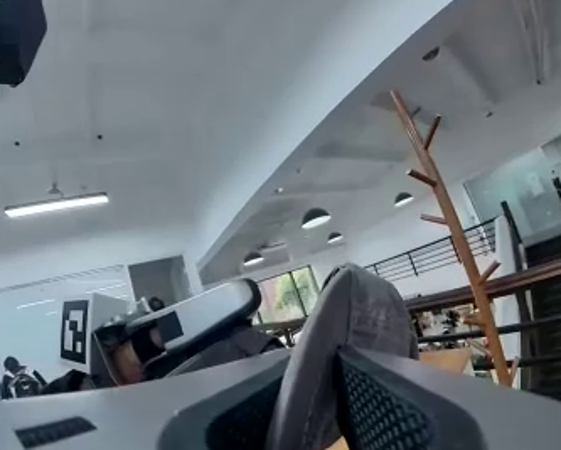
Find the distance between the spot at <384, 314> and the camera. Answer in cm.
11.7 centimeters
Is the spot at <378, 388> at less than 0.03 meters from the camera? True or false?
false
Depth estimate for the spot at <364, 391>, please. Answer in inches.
3.0 inches
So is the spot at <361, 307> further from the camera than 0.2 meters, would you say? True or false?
false
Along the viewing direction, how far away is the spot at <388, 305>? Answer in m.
0.118 meters
